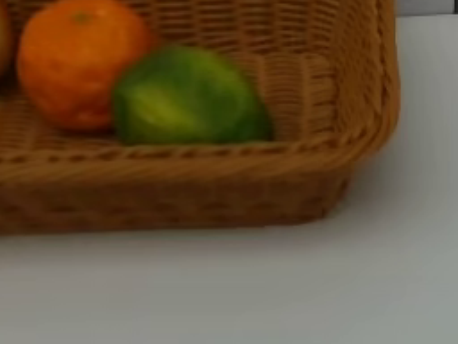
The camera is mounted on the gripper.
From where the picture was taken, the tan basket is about 621 millimeters away.
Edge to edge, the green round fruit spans 68 millimeters.
